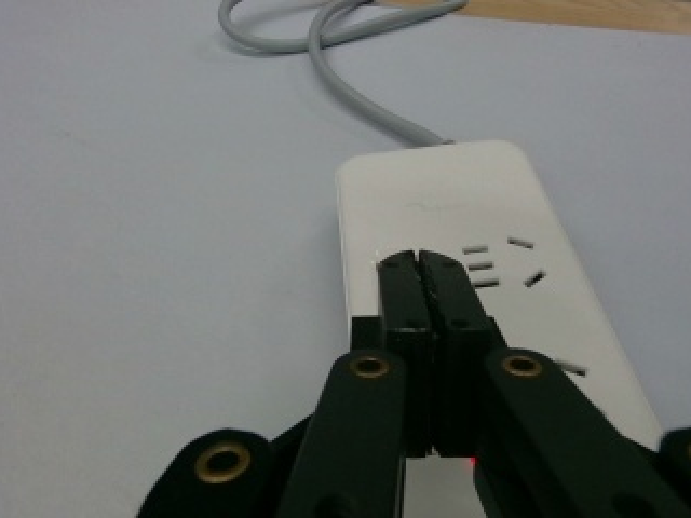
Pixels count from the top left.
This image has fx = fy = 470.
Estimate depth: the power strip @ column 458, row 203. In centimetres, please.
15.3 cm
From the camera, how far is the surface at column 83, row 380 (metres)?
0.161 m
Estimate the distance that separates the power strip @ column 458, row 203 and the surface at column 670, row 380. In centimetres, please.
8.6 cm
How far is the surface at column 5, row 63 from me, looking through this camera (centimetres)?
31.2 cm
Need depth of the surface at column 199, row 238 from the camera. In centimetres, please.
19.6 cm
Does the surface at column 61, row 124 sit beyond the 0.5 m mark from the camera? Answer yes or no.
no
